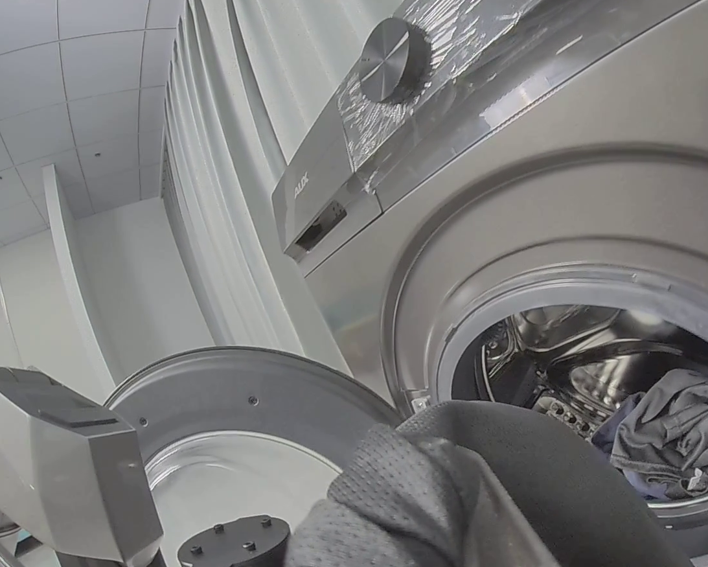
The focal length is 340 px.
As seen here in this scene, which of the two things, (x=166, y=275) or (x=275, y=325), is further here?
(x=166, y=275)

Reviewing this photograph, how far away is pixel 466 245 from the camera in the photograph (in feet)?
0.76

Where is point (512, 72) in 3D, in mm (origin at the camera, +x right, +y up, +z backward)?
(80, 115, -147)

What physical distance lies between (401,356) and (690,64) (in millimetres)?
339

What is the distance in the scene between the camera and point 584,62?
117mm

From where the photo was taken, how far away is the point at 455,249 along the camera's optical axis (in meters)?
0.24

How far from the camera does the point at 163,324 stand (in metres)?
3.08

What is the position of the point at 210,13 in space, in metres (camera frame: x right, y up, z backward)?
(-0.774, 1.286, -1.360)

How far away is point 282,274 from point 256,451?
1.08 metres

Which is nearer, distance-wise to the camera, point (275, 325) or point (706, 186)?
point (706, 186)

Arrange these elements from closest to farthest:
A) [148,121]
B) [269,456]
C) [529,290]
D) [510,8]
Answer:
[510,8], [529,290], [269,456], [148,121]

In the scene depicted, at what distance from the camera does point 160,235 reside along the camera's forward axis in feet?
10.96

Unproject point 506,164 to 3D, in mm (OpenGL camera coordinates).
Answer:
(87, 71, -175)

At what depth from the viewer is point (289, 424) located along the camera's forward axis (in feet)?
1.13

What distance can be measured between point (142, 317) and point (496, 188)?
3.57 metres

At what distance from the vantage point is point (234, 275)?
72.50 inches

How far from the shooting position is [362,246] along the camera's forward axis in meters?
0.32

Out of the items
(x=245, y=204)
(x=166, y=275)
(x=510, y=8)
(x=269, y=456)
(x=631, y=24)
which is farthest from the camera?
(x=166, y=275)

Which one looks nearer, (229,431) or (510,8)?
(510,8)

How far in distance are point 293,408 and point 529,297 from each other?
0.26m

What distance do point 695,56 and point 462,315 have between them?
22.7 centimetres

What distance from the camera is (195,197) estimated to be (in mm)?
2056

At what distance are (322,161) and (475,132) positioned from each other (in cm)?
17.9
